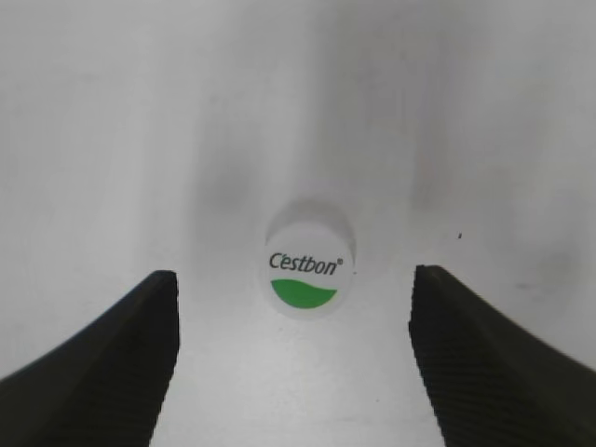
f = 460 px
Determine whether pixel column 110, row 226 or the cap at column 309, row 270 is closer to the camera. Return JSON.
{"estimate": "cap at column 309, row 270"}
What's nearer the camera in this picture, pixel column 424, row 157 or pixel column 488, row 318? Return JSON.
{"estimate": "pixel column 488, row 318"}
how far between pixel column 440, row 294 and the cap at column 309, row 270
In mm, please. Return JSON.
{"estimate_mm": 44}
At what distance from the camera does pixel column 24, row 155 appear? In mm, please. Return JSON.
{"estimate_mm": 154}
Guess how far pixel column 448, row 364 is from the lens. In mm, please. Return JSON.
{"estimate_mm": 97}
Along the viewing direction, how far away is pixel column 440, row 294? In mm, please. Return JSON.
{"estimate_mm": 100}
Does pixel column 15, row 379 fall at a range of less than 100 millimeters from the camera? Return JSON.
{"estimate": true}
